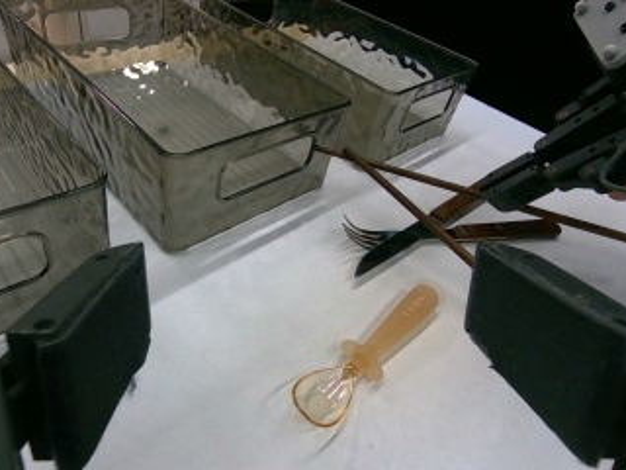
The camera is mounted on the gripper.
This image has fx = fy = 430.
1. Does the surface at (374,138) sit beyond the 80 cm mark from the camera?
No.
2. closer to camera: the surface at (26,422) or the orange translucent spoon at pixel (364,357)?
The surface at (26,422).
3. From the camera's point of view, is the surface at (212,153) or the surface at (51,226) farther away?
The surface at (212,153).
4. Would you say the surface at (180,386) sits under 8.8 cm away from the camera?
No.
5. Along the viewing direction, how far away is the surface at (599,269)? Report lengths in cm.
Around 35.9 cm.
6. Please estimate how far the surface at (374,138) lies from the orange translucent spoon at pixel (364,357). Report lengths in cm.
Around 20.1 cm.
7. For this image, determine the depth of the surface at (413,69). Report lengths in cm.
Around 47.4 cm.
